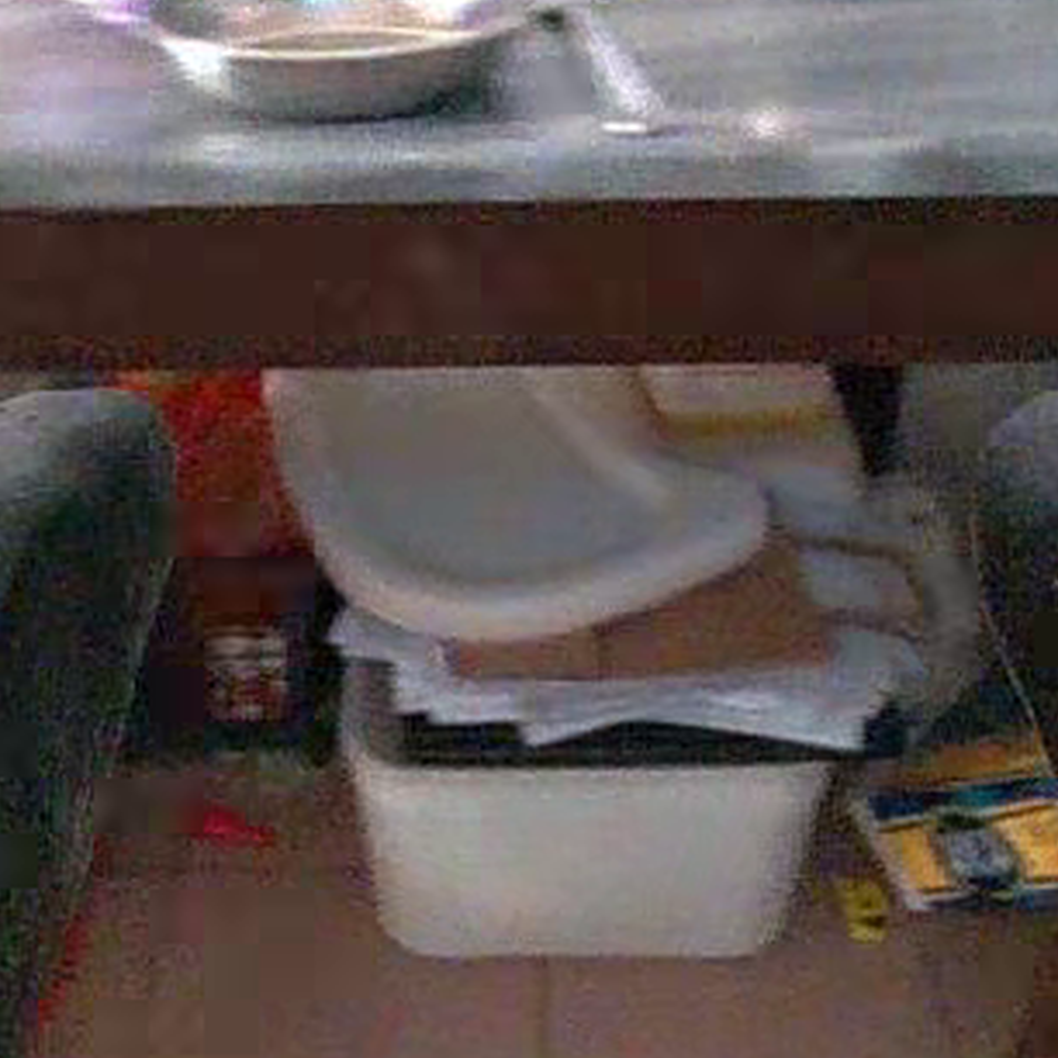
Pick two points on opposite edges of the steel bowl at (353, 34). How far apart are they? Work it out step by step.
Physical size ≈ 12.4 cm
Edge pixels: (157, 34), (516, 34)
Size in pixels = 516 − 157 = 359 px
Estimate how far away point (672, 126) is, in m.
0.44
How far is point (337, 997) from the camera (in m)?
0.95
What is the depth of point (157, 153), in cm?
42.9
